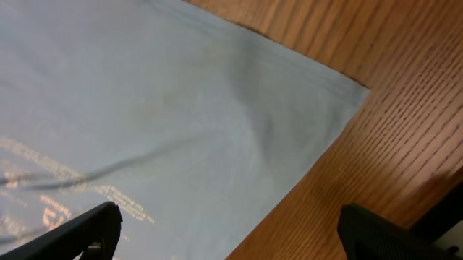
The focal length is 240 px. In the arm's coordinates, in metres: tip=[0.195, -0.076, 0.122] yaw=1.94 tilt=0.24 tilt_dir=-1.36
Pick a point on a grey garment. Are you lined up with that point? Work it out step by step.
Grey garment: at (172, 118)
Spot straight below the gripper: (264, 113)
Gap right in the picture ≈ -0.093 m
Gap up in the picture ≈ -0.012 m
Picture right, in the arm's axes = (cos(yaw), sin(yaw)) = (cos(1.94), sin(1.94)) = (-0.361, 0.933)
Picture up, in the arm's axes = (-sin(yaw), cos(yaw)) = (-0.933, -0.361)
Move = gap right × picture right + gap up × picture up = -0.093 × (-0.361, 0.933) + (-0.012) × (-0.933, -0.361) = (0.045, -0.082) m
Target = tip + move = (0.195, -0.076) + (0.045, -0.082) = (0.240, -0.158) m
Distance to move = √(0.045² + (-0.082)²) = 0.094 m
Lined up (within 0.02 m)? 0.094 ≥ 0.02, so no
